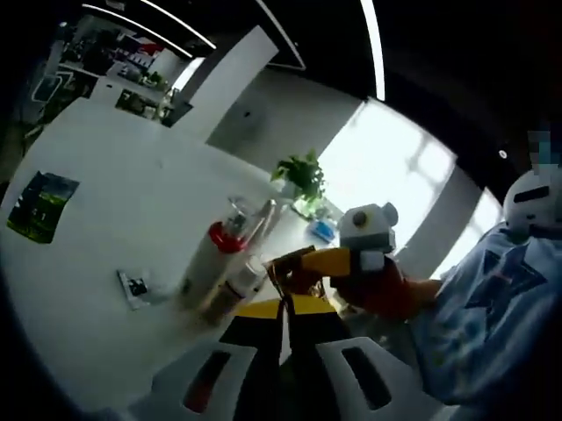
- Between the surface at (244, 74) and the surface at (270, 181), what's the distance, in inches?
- 89.1 inches
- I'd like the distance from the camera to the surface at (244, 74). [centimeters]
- 241.0 centimeters
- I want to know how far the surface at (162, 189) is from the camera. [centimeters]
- 39.4 centimeters
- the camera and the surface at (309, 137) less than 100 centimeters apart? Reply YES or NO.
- NO
